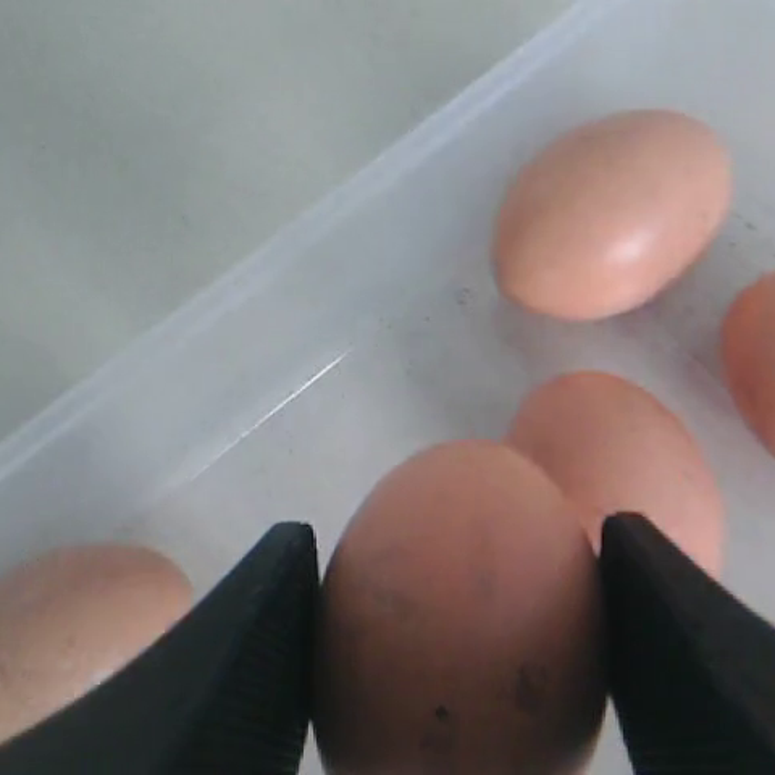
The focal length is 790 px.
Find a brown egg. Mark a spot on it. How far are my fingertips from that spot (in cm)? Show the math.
Where the fingertips would meet: pixel (456, 580), depth ≈ 12.0 cm
Brown egg: pixel (460, 661), depth ≈ 9.8 cm
Forward = object depth − fingertip depth = 9.8 − 12.0 = -2.2 cm
Right of the fingertips ≈ 0.0 cm
Down from the fingertips ≈ 0.4 cm
Distance = √(forward² + right² + down²) = √((-2.2)² + 0.0² + 0.4²) = 2.2 cm
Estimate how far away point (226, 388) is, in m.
0.208
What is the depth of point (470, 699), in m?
0.097
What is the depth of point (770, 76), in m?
0.219
